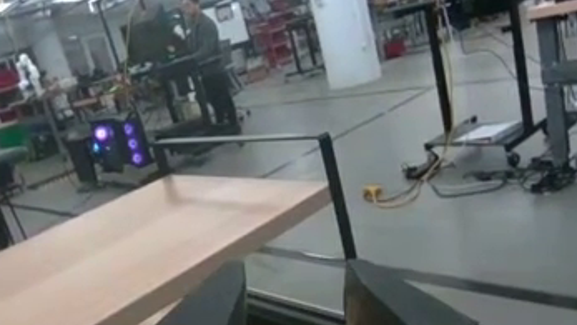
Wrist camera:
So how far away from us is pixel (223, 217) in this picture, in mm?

346 millimeters

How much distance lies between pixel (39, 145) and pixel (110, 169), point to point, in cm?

83.1 centimeters

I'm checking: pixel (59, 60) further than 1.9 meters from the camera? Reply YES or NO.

YES

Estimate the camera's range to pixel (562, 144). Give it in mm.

2768 millimeters

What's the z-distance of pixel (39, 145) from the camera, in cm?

410.6 centimeters

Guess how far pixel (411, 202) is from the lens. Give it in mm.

2870 millimeters

